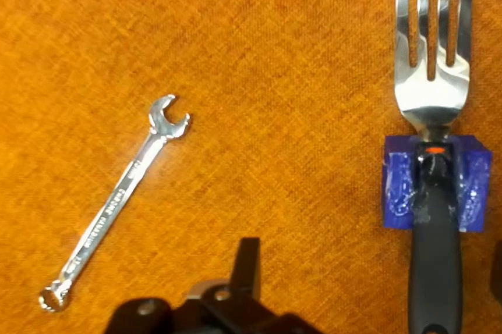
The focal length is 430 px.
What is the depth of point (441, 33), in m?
0.24
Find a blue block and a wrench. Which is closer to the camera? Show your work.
Blue block: at (398, 188), depth ≈ 21.4 cm
Wrench: at (106, 205), depth ≈ 27.9 cm
Compare the depths: 21.4 < 27.9
Closer to the camera: blue block
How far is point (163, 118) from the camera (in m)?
0.27
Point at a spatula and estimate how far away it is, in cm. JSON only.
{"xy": [437, 223], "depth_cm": 20.6}
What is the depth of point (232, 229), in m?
0.27
